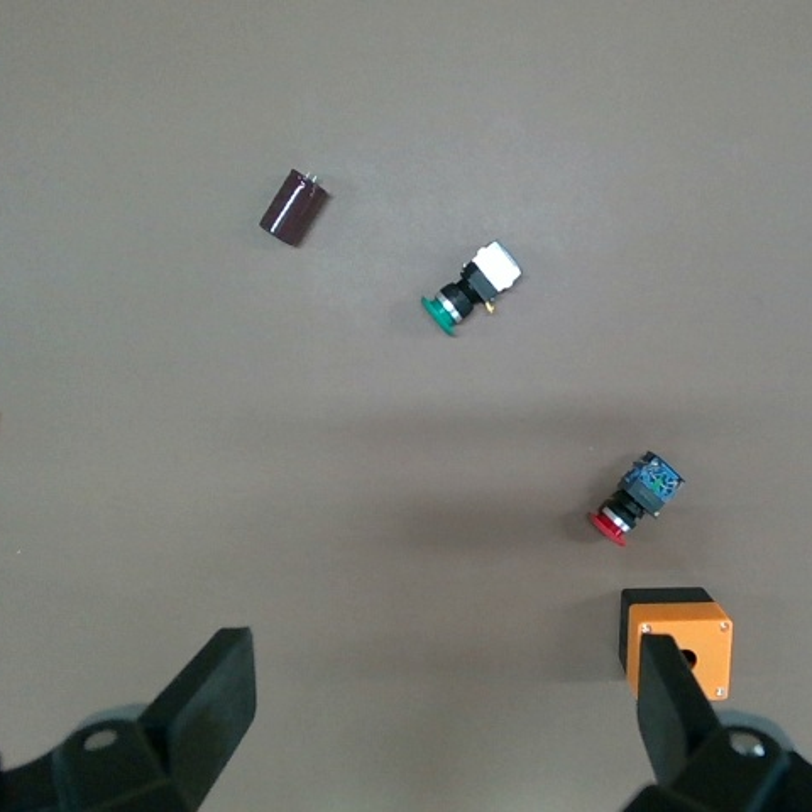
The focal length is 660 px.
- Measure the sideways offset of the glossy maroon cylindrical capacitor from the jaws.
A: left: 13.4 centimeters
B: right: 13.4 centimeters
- A
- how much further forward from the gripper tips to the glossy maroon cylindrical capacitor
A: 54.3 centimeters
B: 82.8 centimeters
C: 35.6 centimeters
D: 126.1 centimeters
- C
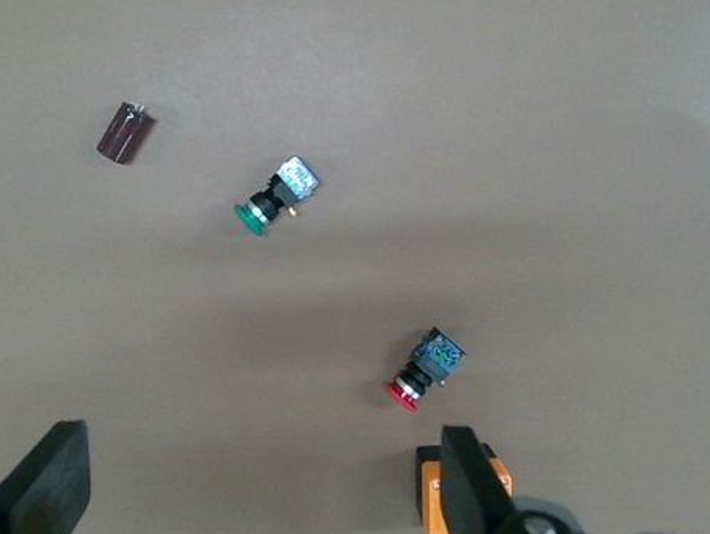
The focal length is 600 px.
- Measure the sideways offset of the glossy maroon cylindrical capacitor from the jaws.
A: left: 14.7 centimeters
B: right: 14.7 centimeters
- A
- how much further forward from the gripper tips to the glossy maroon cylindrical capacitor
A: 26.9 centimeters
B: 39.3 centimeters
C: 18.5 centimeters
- B
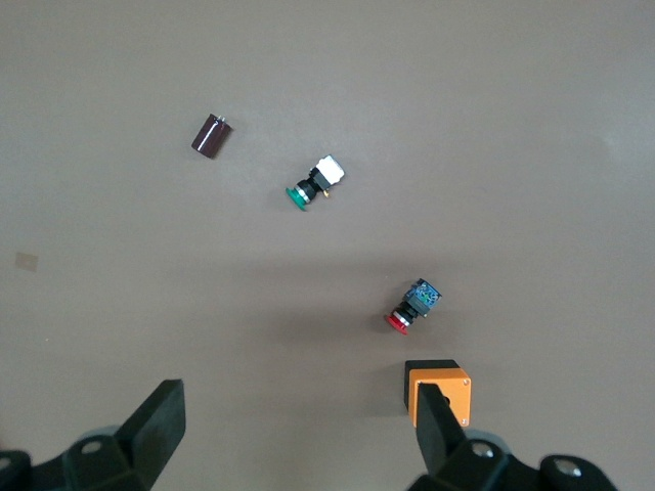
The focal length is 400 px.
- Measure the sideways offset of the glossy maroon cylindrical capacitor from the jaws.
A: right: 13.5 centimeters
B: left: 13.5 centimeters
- B
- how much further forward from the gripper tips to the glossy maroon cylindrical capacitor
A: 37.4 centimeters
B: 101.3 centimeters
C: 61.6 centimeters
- A
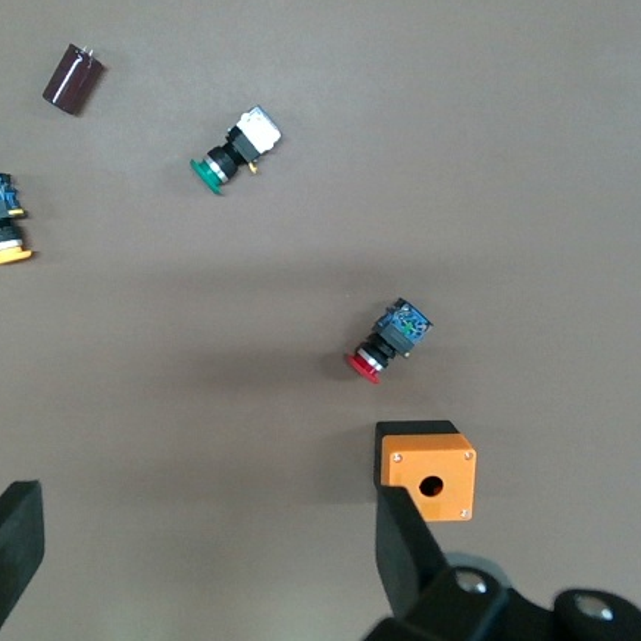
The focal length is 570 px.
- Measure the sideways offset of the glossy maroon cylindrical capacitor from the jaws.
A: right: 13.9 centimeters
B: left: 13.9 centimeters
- B
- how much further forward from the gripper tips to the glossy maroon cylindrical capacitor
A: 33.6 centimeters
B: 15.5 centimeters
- A
